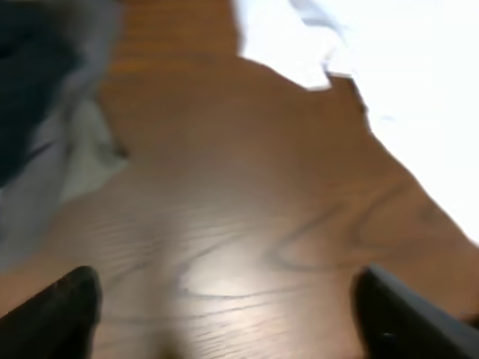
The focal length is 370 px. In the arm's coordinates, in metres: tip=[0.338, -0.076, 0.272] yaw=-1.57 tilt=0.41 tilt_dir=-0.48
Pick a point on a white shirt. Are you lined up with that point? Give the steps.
White shirt: pixel (452, 86)
Where the gripper would land: (172, 162)
Gap right in the picture ≈ 0.316 m
Gap up in the picture ≈ 0.085 m
Picture right, in the arm's axes = (cos(yaw), sin(yaw)) = (cos(-1.57), sin(-1.57)) = (0.001, -1.000)
Picture up, in the arm's axes = (-sin(yaw), cos(yaw)) = (1.000, 0.001)
Move = gap right · picture right + gap up · picture up = 0.316 · (0.001, -1.000) + 0.085 · (1.000, 0.001) = (0.085, -0.316) m
New position = tip + move = (0.338, -0.076) + (0.085, -0.316) = (0.423, -0.392) m
Length of the move = √(0.085² + (-0.316)²) = 0.327 m
Lined up (within 0.02 m)? 0.327 ≥ 0.02, so no
